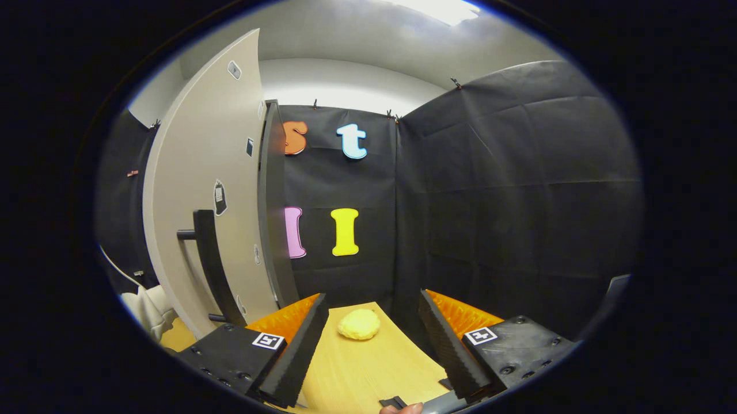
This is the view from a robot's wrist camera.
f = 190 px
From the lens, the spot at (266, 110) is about 385 millimetres away.
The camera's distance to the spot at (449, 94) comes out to 676 millimetres.
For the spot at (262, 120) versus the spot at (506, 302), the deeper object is the spot at (506, 302).
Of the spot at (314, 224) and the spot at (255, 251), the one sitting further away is the spot at (314, 224).
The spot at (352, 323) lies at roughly 584 millimetres from the camera.
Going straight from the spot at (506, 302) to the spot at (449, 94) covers 1057 millimetres.
